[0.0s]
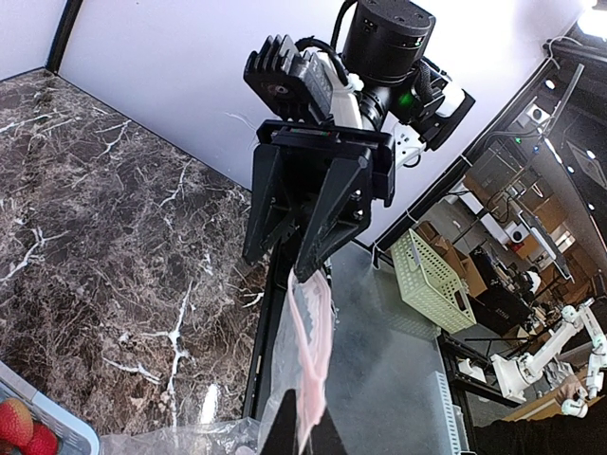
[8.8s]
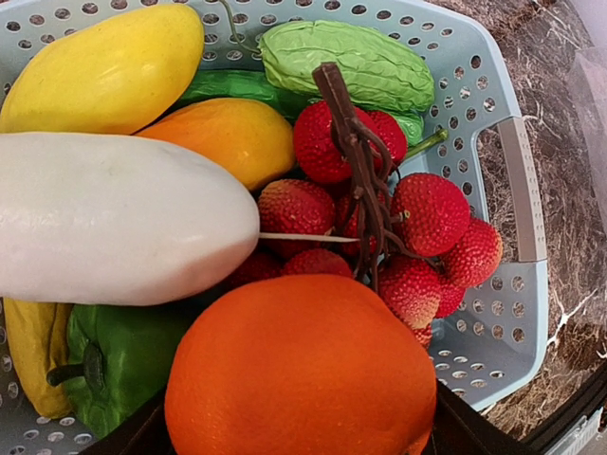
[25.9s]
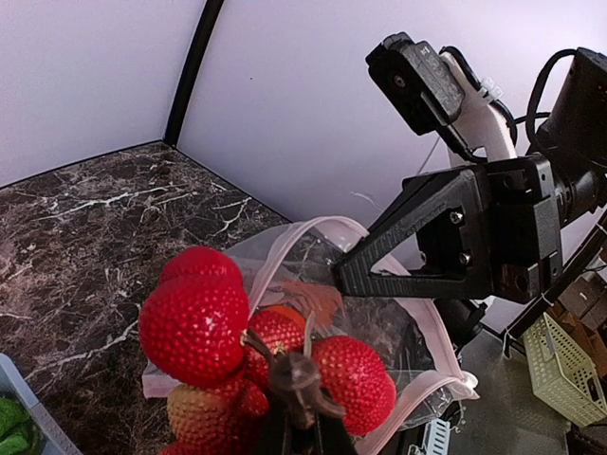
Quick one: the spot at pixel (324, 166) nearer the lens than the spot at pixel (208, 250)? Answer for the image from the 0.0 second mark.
Yep
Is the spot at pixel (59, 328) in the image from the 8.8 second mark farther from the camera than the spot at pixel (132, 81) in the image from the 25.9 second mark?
Nope
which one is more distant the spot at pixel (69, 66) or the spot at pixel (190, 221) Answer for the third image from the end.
spot at pixel (69, 66)
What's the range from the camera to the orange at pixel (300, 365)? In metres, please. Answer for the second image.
0.061
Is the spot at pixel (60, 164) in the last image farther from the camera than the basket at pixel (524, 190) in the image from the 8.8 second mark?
Yep
